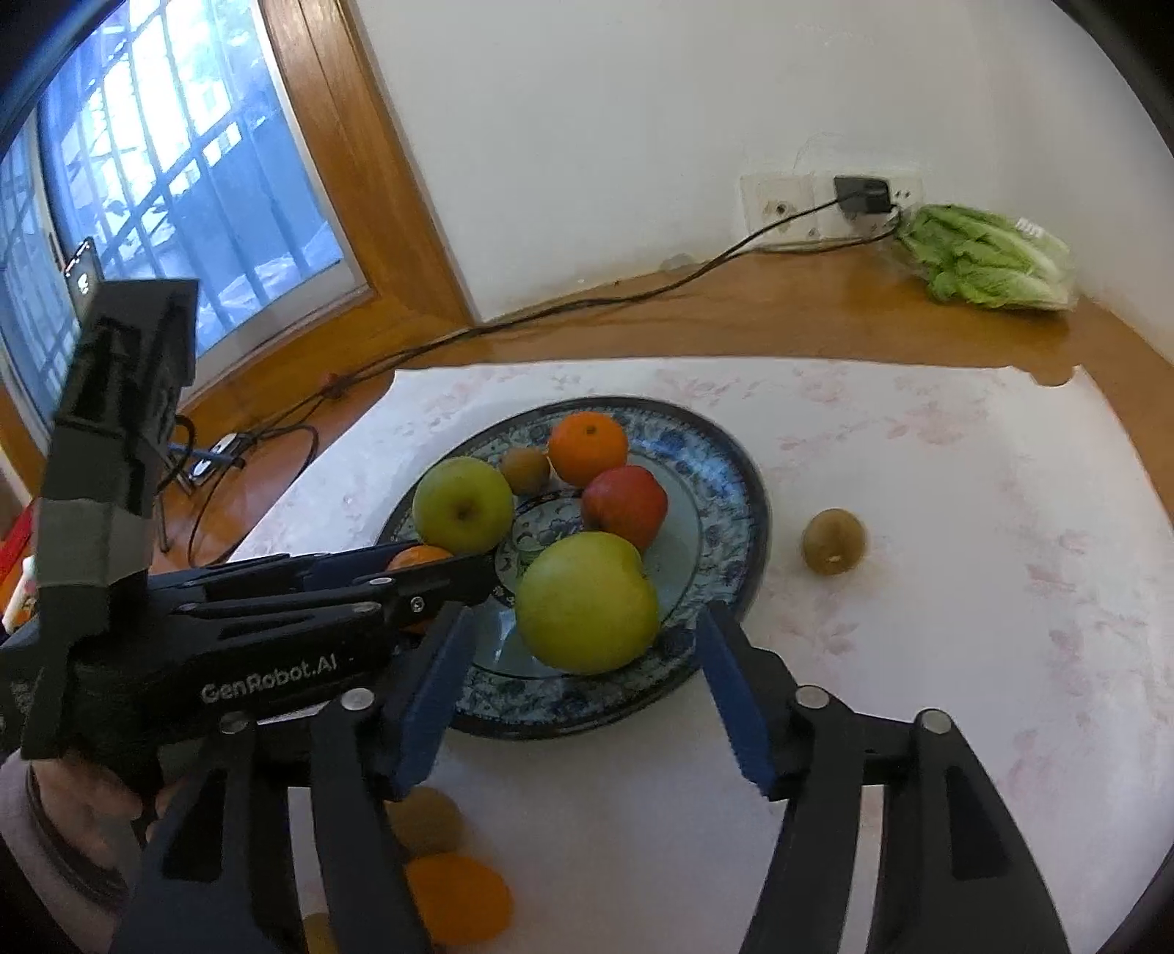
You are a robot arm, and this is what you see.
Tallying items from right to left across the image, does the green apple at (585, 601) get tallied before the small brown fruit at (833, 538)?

no

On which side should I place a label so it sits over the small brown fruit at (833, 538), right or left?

right

